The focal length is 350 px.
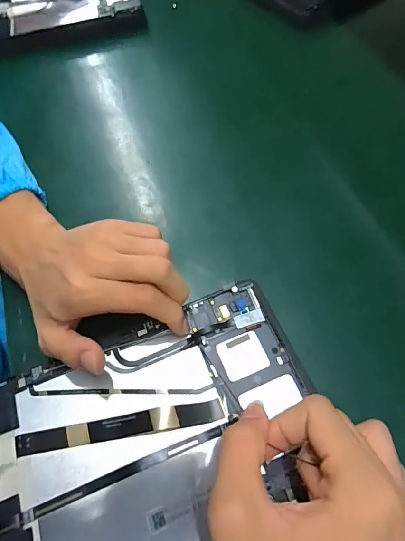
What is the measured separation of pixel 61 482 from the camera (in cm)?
24.7

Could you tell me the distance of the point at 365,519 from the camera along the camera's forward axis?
172mm

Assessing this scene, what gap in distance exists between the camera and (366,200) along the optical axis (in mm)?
362

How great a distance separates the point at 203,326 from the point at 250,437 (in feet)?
0.309

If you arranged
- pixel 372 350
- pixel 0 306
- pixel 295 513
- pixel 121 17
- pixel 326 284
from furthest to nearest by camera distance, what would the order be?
pixel 121 17, pixel 0 306, pixel 326 284, pixel 372 350, pixel 295 513

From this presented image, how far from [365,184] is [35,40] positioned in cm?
49.8

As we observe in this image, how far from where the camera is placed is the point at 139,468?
0.248 metres

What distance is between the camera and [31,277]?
0.279m

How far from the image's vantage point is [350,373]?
0.952 feet

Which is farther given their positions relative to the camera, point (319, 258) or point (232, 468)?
point (319, 258)

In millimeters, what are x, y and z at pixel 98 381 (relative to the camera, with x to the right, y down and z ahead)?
(-79, 80, 274)

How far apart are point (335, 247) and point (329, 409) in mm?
179

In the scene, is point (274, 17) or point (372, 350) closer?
point (372, 350)

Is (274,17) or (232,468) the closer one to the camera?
(232,468)

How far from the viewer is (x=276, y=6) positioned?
0.490 m

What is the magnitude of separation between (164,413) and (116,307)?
0.255 ft

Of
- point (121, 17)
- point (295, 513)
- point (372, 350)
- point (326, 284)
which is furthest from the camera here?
point (121, 17)

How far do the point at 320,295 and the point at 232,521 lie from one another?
0.645ft

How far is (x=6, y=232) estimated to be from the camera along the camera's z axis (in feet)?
0.970

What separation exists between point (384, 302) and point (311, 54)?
380 millimetres

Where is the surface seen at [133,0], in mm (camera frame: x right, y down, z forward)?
(-105, -409, 482)

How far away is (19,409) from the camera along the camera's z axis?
0.265 metres

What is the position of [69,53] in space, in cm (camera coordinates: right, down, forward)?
(-19.8, -32.5, 47.9)
